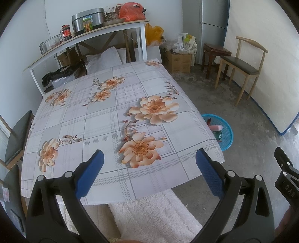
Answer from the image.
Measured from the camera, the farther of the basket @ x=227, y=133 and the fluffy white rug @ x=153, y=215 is the basket.
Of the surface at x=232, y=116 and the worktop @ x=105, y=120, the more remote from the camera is the surface at x=232, y=116.
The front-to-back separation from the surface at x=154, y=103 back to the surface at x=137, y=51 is 1122 millimeters.
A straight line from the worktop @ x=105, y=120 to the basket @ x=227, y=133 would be 635 millimeters long.
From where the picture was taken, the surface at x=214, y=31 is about 1160 millimeters away.
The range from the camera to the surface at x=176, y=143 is 231 millimeters.
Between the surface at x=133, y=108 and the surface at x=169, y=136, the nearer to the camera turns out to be the surface at x=169, y=136.
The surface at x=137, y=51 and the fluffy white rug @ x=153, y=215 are 1732 millimeters apart.
